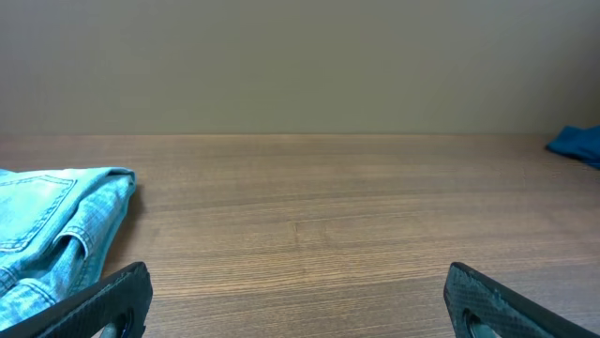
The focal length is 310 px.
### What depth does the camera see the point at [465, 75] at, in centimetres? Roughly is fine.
about 63 cm

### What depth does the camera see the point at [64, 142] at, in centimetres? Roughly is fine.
about 53 cm

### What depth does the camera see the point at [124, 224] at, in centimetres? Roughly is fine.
about 36 cm

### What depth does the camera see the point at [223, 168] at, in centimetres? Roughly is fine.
about 49 cm

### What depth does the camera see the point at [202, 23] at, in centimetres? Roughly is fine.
about 50 cm

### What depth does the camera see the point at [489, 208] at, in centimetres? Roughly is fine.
about 45 cm

